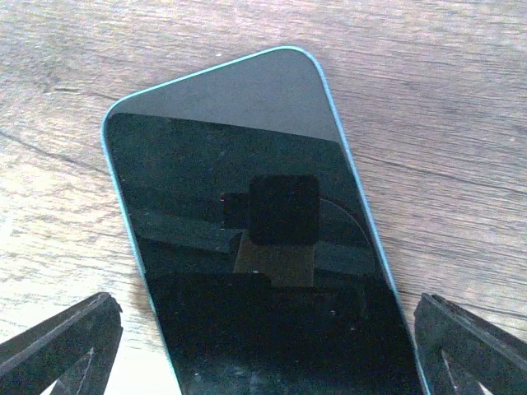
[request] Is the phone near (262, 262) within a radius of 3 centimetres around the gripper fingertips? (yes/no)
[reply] Yes.
